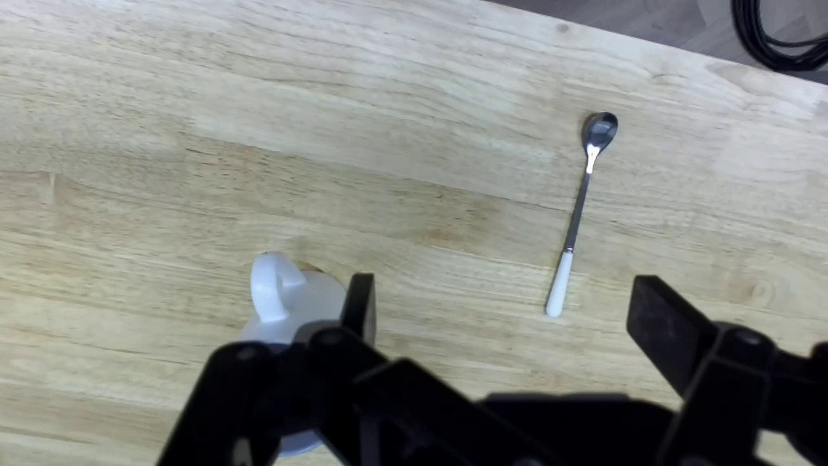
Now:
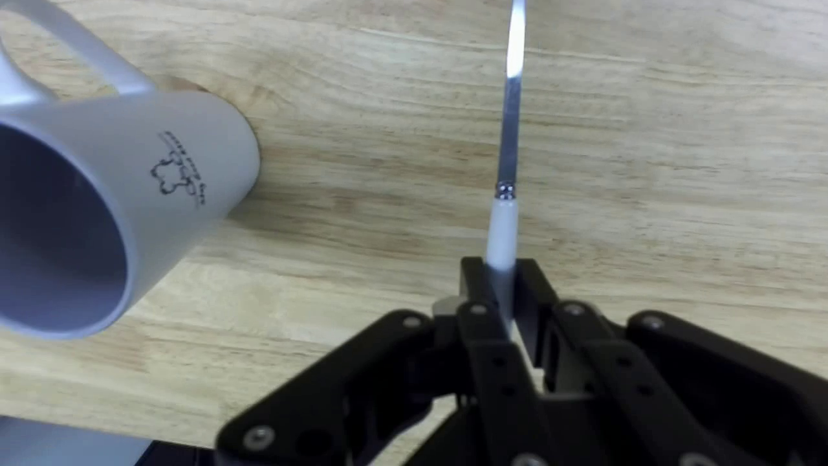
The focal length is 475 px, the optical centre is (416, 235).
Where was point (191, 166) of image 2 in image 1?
hidden
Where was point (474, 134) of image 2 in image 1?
[489, 307]
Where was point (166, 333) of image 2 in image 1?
hidden
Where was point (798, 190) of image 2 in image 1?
hidden
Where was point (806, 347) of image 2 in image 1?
hidden
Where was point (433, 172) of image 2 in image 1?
[462, 327]
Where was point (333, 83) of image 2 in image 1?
[407, 273]
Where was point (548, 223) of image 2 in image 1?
[530, 360]
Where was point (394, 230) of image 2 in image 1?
[431, 361]
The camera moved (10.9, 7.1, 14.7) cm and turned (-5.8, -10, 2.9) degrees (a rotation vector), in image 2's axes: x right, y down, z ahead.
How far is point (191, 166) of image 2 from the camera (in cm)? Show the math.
Same point in image 1: hidden, so can't triangulate
Depth ≈ 19.9 cm
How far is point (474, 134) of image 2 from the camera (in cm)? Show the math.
Same point in image 1: (489, 307)
Lens distortion: small
Corrected for the turn = (489, 307) rotated by (5.8, 10, -2.9) degrees = (578, 254)
Disparity in y = 254 − 134 = 120 px
Pixels from centre = 254 − 235 = 19 px
Depth = (focal length × move down − pixels from centre × move ahead) / disparity = (475 × 7.1 − 19 × 14.7) / 120 = (3372.5 − 279.3) / 120 = 3093.2 / 120 = 25.8 cm
